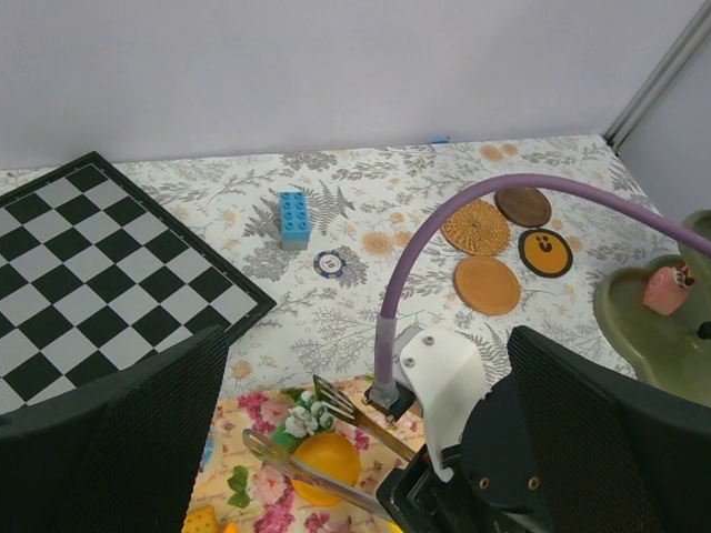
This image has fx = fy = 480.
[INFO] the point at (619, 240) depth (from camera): 71.4 centimetres
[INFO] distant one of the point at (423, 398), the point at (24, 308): the point at (24, 308)
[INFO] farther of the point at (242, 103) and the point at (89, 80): the point at (242, 103)
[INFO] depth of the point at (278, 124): 65.8 centimetres
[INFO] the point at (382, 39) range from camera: 59.6 centimetres
